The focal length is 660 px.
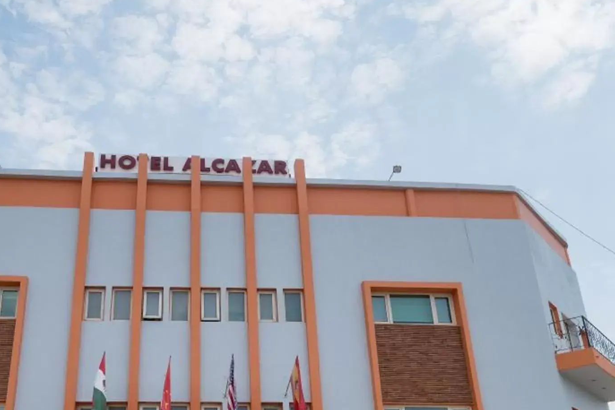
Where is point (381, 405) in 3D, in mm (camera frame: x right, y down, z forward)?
(1904, 5320, 17549)

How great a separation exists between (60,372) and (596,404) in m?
16.4

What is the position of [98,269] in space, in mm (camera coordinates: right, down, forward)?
(-5977, 1820, 18251)

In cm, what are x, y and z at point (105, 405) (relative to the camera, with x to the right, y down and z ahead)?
(-502, 498, 1556)

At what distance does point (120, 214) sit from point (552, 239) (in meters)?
14.6

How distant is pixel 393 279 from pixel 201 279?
557 centimetres

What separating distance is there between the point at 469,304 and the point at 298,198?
5818 millimetres

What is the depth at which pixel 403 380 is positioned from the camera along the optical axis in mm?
18196

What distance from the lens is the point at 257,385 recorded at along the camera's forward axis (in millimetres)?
17149

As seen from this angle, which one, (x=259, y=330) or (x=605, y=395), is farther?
(x=605, y=395)

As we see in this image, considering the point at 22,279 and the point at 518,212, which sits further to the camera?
the point at 518,212

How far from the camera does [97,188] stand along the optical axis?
19410 mm

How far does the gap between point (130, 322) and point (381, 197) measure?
8563 millimetres

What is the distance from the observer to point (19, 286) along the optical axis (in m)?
17.5

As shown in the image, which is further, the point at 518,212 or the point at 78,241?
the point at 518,212

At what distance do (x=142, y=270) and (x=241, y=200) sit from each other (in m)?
3.73

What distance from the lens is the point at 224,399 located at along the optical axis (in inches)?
631

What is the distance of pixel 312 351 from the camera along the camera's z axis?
17.9m

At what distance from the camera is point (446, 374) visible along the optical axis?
18.6 metres

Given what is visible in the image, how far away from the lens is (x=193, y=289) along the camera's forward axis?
18.3 m

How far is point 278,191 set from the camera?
2049 centimetres
